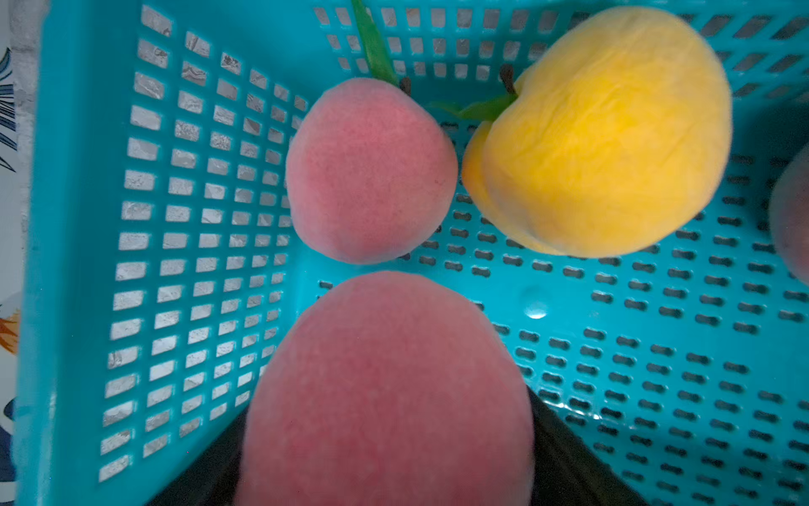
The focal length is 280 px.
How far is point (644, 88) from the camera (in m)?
0.07
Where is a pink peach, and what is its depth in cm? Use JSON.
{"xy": [385, 394], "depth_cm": 6.3}
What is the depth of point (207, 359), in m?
0.14
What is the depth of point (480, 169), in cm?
11.0
